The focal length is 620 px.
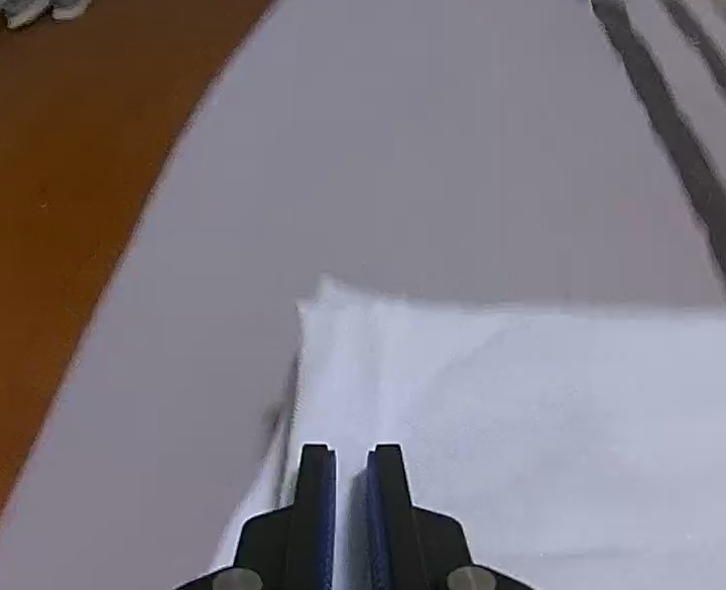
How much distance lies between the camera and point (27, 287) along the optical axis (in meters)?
0.88

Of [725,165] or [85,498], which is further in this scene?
[725,165]

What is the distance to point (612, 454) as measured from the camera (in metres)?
0.13

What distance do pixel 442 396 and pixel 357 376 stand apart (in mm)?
21

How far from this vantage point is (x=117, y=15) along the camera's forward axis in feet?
5.28

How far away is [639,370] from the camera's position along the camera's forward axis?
14.9 cm

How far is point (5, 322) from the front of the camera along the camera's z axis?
83.3 cm

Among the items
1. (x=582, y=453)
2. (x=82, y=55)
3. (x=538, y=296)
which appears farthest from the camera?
(x=82, y=55)

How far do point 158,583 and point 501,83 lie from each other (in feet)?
1.20

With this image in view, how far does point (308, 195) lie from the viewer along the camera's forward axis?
297 millimetres

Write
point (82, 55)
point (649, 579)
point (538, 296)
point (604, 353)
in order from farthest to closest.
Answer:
point (82, 55)
point (538, 296)
point (604, 353)
point (649, 579)

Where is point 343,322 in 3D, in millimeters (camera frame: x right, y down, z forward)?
(-5, 7, 162)

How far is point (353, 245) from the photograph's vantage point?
27.6 cm

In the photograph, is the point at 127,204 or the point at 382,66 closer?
the point at 382,66

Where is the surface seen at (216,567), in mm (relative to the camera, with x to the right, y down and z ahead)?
(-42, 80, 165)

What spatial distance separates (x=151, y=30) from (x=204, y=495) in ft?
5.44

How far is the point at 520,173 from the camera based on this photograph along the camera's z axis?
1.068ft

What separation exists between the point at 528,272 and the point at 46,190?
1037 mm

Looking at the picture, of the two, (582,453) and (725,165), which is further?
(725,165)

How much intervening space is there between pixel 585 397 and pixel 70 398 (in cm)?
17.5

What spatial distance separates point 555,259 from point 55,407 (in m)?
0.22

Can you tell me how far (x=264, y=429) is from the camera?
0.21 m

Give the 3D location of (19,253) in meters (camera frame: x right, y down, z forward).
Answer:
(-0.579, -0.070, 0.930)
